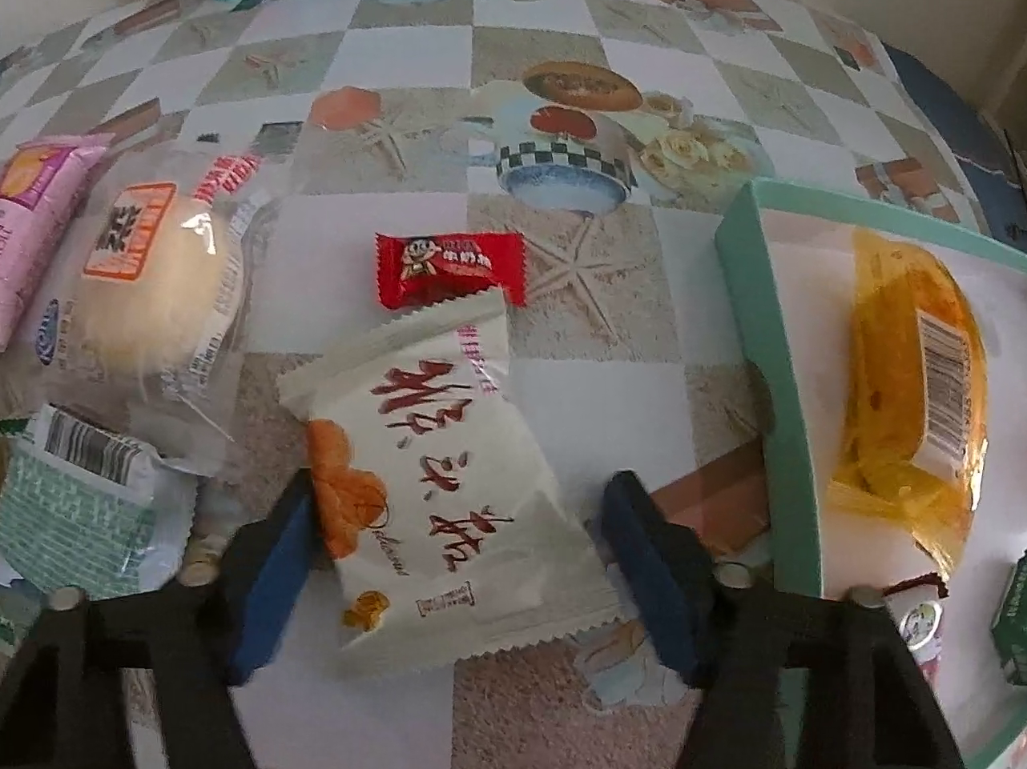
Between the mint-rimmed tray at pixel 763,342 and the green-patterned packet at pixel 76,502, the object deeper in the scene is the mint-rimmed tray.
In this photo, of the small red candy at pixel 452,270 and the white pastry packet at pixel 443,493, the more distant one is the small red candy.
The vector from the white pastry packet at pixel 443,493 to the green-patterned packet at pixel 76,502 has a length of 0.095 meters.
